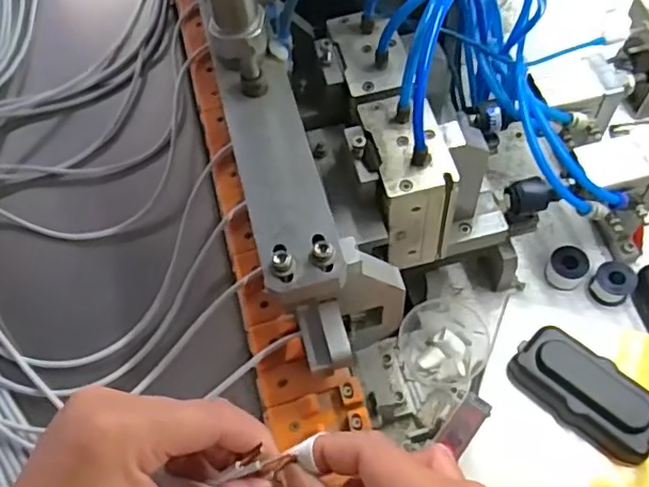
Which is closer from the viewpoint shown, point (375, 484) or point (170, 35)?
point (375, 484)

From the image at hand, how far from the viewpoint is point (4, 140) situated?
1.640ft

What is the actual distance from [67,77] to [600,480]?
0.51 metres

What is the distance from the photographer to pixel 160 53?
529 mm

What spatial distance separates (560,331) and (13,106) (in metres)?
0.46

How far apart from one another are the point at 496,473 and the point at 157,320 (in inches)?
10.32

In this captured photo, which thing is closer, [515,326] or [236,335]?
[236,335]

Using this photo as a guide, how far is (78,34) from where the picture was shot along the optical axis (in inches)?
21.46

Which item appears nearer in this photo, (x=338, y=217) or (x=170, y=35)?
(x=338, y=217)

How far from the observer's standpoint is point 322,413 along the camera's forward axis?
0.35 m

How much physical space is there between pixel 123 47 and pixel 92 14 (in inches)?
2.46

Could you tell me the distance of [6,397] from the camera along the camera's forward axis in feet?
1.27

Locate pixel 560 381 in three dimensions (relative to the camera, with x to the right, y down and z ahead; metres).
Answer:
(0.170, 0.099, 0.455)

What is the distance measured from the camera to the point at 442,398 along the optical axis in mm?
478

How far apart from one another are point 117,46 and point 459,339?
36.3 centimetres

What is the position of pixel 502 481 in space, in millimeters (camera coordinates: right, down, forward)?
(126, 169, 451)

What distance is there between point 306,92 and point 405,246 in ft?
0.39

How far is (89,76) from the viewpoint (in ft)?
1.70

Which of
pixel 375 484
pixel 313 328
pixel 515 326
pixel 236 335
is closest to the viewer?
pixel 375 484

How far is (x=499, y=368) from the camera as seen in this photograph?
0.48 metres

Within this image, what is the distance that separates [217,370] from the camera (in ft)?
1.26

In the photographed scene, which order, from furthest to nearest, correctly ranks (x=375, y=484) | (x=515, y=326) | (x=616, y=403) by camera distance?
(x=515, y=326)
(x=616, y=403)
(x=375, y=484)

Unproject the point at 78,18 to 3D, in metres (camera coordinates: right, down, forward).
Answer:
(-0.214, -0.196, 0.555)
